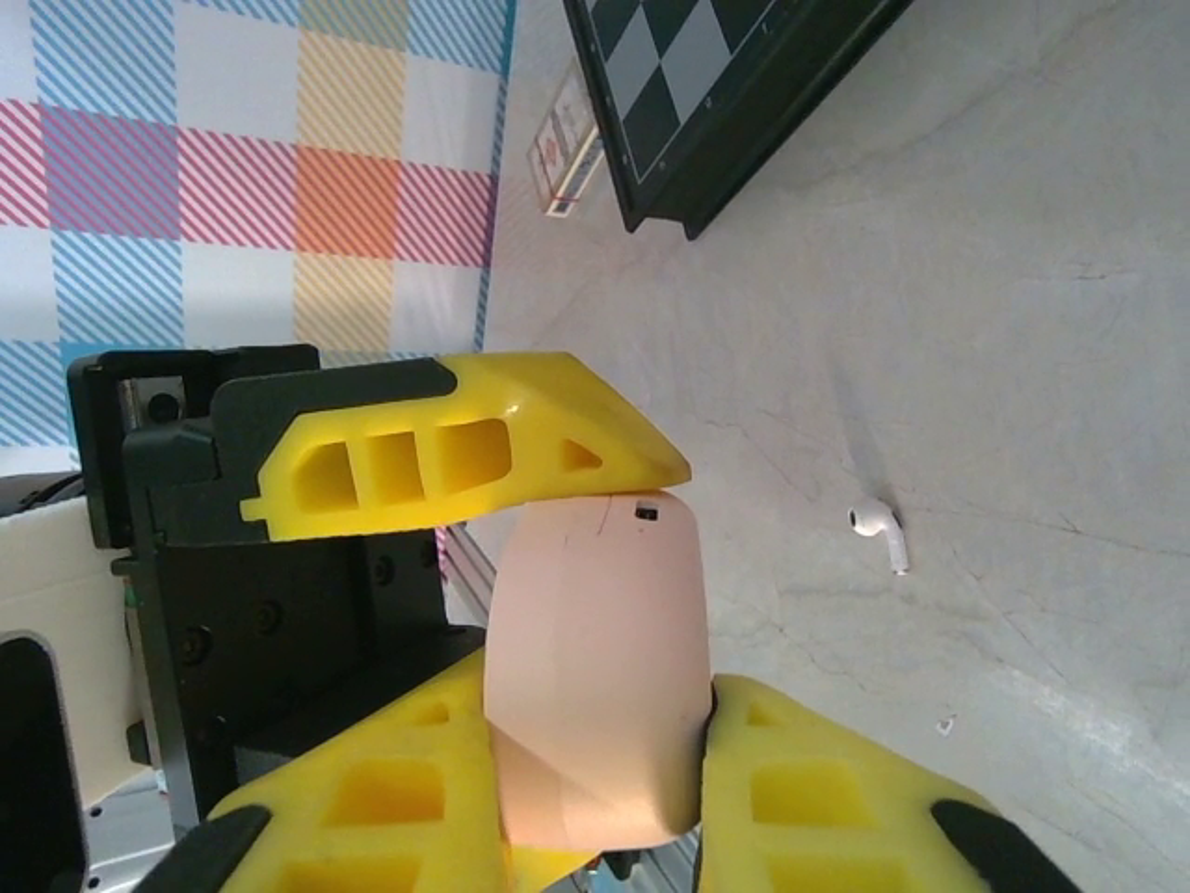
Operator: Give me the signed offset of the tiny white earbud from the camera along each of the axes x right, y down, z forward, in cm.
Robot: (11.5, 2.8, 29.0)
